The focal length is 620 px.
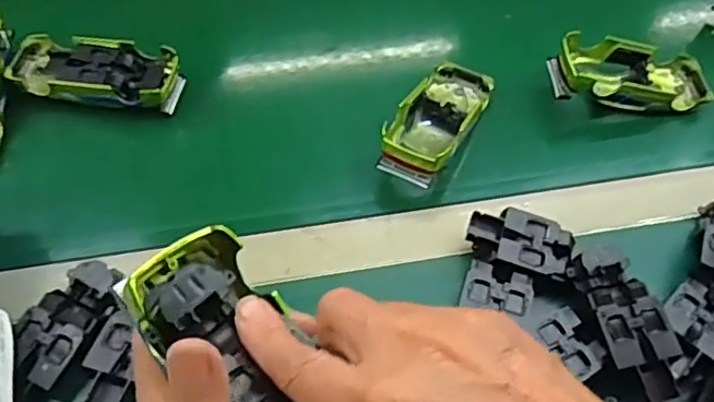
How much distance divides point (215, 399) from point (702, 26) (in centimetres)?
60.7

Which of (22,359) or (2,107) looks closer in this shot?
(22,359)

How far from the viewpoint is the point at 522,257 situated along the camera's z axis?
1.357 ft

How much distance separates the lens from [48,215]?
0.495 meters

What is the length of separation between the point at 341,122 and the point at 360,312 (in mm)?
316

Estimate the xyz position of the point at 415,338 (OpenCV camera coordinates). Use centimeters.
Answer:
(1.9, 4.5, 20.5)

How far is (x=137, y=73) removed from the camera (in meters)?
0.506

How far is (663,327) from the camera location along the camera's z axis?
0.380 m

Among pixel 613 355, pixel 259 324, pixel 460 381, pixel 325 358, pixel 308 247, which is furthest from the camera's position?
pixel 308 247

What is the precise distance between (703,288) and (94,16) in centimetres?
57.1

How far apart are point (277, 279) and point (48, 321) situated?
0.144 m

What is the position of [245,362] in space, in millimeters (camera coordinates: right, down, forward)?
(-44, 64, 247)

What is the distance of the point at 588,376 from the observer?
370 mm

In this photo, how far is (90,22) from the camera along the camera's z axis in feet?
1.987

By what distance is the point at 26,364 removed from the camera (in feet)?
1.235

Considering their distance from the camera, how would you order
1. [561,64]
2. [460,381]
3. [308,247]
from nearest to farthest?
[460,381] → [308,247] → [561,64]

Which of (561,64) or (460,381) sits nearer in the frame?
(460,381)

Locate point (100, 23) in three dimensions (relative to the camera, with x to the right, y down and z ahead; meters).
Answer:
(-0.250, -0.173, 0.610)

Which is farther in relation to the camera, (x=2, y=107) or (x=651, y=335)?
(x=2, y=107)

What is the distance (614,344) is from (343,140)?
0.261 meters

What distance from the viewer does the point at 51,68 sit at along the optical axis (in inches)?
20.08

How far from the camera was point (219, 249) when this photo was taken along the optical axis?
280mm

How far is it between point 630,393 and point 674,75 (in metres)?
0.307
